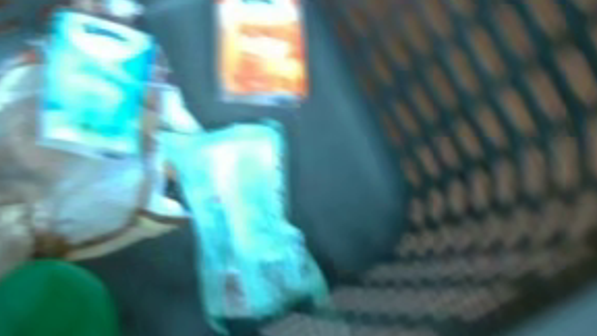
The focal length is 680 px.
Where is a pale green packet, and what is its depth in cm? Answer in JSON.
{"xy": [262, 274], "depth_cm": 41.4}
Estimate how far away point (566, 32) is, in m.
0.296
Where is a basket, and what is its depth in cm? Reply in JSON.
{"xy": [542, 137], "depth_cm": 33.3}
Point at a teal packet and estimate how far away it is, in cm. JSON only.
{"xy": [100, 50], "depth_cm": 36.7}
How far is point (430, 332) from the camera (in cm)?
25.6
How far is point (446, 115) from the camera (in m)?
0.398
